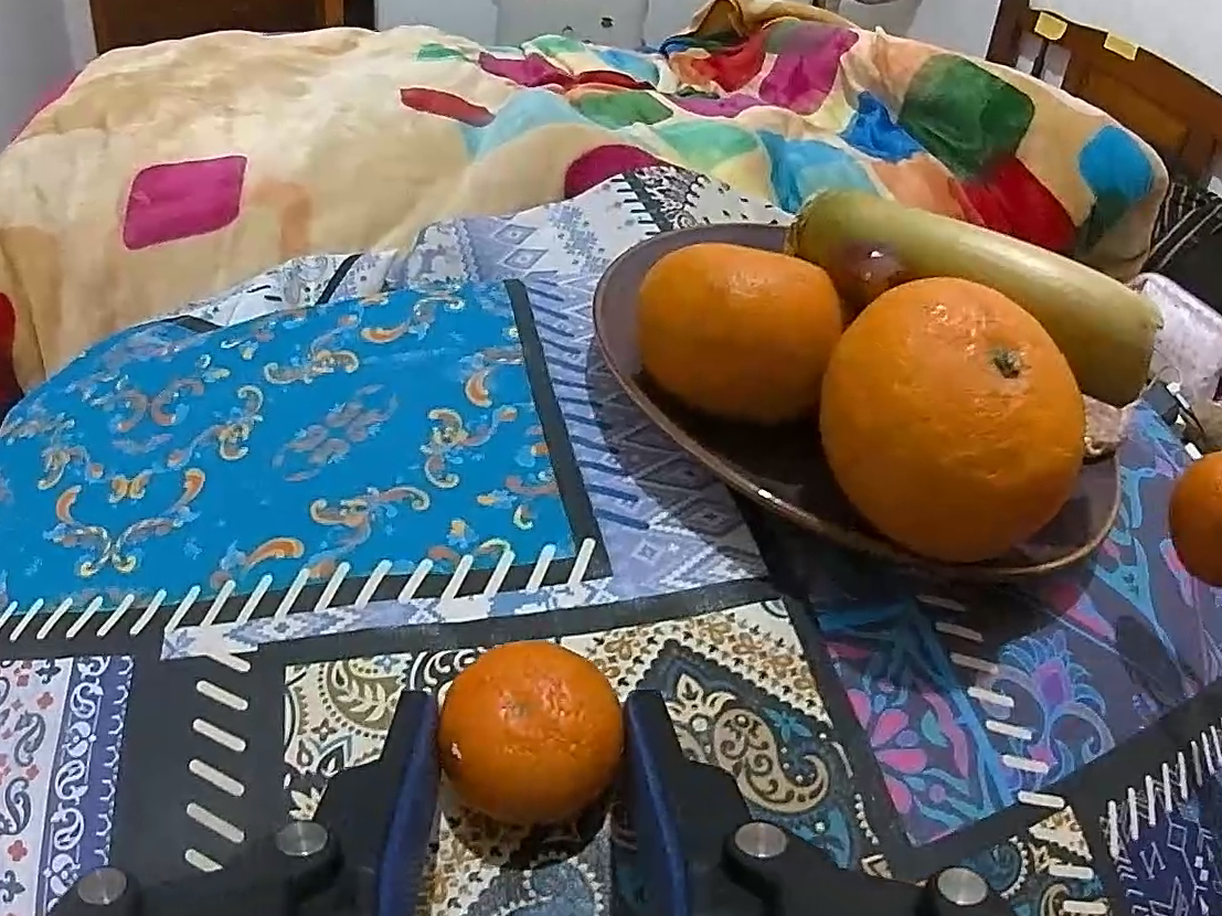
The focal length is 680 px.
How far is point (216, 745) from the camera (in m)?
0.13
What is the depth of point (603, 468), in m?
0.19
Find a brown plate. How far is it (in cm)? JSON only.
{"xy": [622, 345], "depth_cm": 19.3}
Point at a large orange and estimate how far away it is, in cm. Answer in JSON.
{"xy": [953, 417], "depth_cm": 11.4}
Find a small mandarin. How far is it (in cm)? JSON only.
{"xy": [529, 732], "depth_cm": 10.8}
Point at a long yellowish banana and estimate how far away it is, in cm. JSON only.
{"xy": [1033, 274], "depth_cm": 13.1}
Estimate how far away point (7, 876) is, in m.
0.10
